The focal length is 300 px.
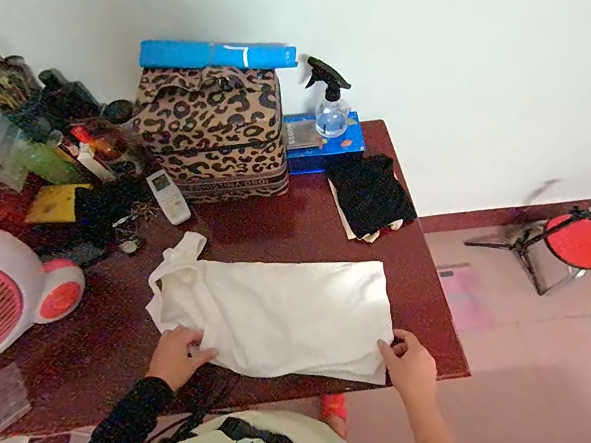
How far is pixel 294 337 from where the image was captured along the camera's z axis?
52.9cm

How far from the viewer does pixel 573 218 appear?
1.085 meters

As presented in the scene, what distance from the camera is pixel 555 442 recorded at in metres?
1.216

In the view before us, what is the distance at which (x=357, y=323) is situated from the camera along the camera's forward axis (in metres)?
0.531

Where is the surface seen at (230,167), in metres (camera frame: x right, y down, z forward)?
(-0.123, -0.103, 0.563)

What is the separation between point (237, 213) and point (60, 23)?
610mm

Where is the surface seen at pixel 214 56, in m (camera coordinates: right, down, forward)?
(-0.140, -0.288, 0.513)

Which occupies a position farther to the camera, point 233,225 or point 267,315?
point 233,225

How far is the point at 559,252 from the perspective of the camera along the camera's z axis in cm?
124.3

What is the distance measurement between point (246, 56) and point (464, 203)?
169.3 centimetres

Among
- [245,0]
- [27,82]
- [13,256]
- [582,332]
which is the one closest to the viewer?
[13,256]

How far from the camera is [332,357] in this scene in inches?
20.16

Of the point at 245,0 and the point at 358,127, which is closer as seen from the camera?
the point at 358,127

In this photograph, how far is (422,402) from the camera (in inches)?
17.30

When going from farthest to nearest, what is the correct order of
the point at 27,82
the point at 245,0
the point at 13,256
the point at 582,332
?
1. the point at 582,332
2. the point at 245,0
3. the point at 27,82
4. the point at 13,256

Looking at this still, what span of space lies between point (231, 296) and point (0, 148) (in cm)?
51.8

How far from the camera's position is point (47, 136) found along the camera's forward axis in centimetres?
60.8

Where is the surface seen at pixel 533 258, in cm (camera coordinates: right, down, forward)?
(105.1, 16.3, 130.5)

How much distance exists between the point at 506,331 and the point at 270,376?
1415 millimetres

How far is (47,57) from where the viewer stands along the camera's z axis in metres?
0.746

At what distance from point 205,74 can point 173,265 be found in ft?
1.158

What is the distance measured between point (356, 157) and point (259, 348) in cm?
44.1

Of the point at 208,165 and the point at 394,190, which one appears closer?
the point at 208,165
